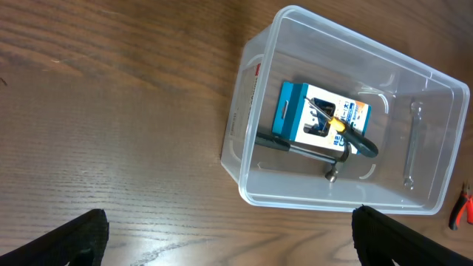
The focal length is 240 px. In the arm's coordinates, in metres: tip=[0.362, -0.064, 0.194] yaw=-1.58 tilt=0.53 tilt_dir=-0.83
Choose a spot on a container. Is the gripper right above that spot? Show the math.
Container: pixel (306, 51)
Spot straight below the gripper: (169, 144)
Offset right in the picture ≈ 0.175 m
Offset up in the picture ≈ 0.121 m
Picture right, in the arm's axes = (cos(yaw), sin(yaw)) = (cos(-1.58), sin(-1.58)) = (-0.009, -1.000)
Picture up, in the arm's axes = (-sin(yaw), cos(yaw)) = (1.000, -0.009)
Move = offset right × picture right + offset up × picture up = 0.175 × (-0.009, -1.000) + 0.121 × (1.000, -0.009) = (0.119, -0.176) m
Target = tip + move = (0.362, -0.064) + (0.119, -0.176) = (0.481, -0.240) m
Distance to move = √(0.119² + (-0.176)²) = 0.212 m
Lined up (within 0.02 m)? 0.212 ≥ 0.02, so no
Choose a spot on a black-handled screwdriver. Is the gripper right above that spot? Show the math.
Black-handled screwdriver: pixel (365, 146)
Spot straight below the gripper: (169, 144)
Offset right in the picture ≈ 0.263 m
Offset up in the picture ≈ -0.009 m
Picture right, in the arm's axes = (cos(yaw), sin(yaw)) = (cos(-1.58), sin(-1.58)) = (-0.009, -1.000)
Picture up, in the arm's axes = (-sin(yaw), cos(yaw)) = (1.000, -0.009)
Move = offset right × picture right + offset up × picture up = 0.263 × (-0.009, -1.000) + (-0.009) × (1.000, -0.009) = (-0.011, -0.263) m
Target = tip + move = (0.362, -0.064) + (-0.011, -0.263) = (0.351, -0.327) m
Distance to move = √((-0.011)² + (-0.263)²) = 0.263 m
Lined up (within 0.02 m)? 0.263 ≥ 0.02, so no
